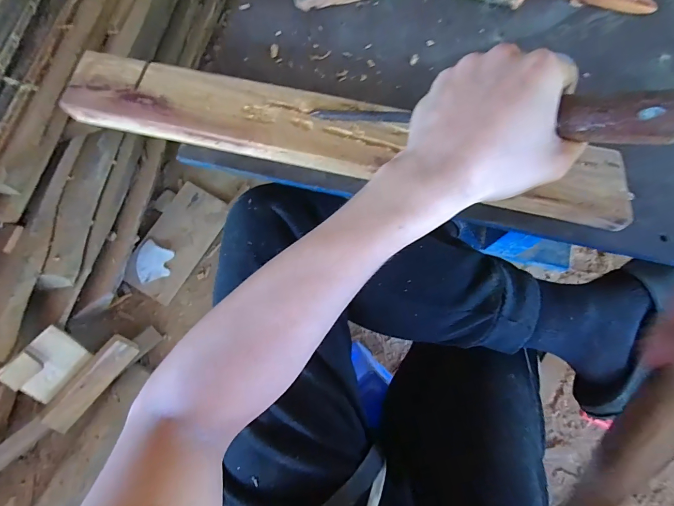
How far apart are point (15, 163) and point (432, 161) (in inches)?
37.68

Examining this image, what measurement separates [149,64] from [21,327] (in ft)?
2.77

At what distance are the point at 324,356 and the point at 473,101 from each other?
0.898 ft

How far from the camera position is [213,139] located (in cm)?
30.3

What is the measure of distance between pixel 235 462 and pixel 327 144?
32.3cm

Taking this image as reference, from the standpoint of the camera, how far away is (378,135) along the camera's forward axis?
0.29 m

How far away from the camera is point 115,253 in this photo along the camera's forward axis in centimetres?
93.6

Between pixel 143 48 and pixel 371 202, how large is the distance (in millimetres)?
1134

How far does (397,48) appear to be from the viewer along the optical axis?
341 millimetres

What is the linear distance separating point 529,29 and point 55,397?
1160 millimetres

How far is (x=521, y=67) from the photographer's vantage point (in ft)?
0.66

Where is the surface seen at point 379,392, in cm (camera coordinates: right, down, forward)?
(6.4, 21.3, 54.2)

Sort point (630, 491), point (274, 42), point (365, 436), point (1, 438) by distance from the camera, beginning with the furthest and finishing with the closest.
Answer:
point (1, 438), point (365, 436), point (274, 42), point (630, 491)

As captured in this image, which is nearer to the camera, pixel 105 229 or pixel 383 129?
pixel 383 129

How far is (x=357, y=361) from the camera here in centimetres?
87.4

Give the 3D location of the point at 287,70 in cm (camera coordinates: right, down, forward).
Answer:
(-4.7, -17.3, 33.6)

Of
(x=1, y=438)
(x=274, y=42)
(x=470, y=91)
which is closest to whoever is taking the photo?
(x=470, y=91)

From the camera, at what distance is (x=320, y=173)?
309mm

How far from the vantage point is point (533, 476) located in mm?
399

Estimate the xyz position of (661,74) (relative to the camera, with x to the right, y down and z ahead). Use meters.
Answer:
(0.301, -0.165, 0.329)

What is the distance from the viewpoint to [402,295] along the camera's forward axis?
0.39m

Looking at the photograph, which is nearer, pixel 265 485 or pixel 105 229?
pixel 265 485

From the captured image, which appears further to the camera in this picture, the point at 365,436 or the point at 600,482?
the point at 365,436
